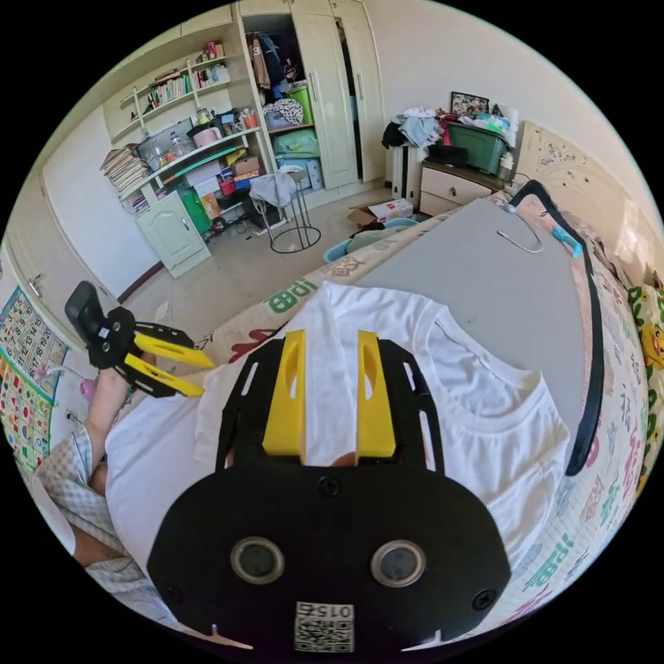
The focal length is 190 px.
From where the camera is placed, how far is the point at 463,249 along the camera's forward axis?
1.358 feet

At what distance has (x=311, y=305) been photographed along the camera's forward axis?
31.4 centimetres

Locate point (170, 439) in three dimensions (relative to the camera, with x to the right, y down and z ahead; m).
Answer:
(-0.266, 0.171, 0.226)

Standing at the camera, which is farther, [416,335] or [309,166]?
[309,166]

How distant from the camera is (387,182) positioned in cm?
217.1

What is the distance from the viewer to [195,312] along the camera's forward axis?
4.247ft

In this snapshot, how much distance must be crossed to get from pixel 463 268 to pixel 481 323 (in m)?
0.159

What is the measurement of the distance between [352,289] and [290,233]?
1.695 meters

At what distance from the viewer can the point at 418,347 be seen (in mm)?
268

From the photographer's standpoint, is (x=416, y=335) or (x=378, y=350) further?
(x=416, y=335)

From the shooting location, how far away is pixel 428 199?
1.305m

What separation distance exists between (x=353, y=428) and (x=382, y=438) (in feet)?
0.564

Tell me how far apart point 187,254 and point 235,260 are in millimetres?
602

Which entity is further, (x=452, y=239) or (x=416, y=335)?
(x=452, y=239)

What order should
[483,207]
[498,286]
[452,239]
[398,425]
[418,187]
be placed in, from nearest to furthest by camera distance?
[398,425] < [498,286] < [452,239] < [483,207] < [418,187]

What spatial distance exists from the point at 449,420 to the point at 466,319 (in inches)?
7.15

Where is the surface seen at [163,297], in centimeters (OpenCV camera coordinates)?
(-171.4, -38.2, 151.6)

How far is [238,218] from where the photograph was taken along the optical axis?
2069mm

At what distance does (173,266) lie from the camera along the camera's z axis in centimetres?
153.7

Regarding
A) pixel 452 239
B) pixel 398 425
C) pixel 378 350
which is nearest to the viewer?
pixel 398 425

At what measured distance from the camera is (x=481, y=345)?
26.2 cm

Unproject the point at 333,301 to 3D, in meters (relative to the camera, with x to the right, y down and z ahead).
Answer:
(0.002, -0.056, 0.322)
